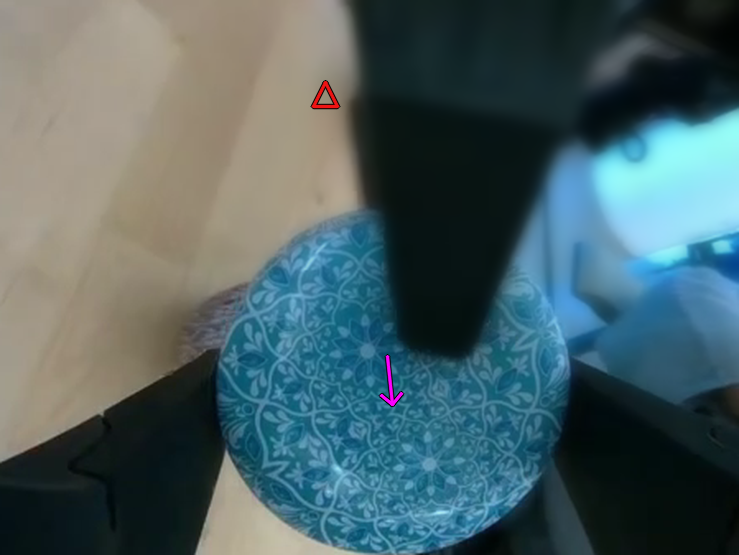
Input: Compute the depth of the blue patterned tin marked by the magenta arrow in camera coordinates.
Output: about 3.5 inches
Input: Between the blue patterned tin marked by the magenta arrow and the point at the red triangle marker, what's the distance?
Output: about 13.0 inches
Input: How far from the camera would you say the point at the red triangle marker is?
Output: about 14.9 inches
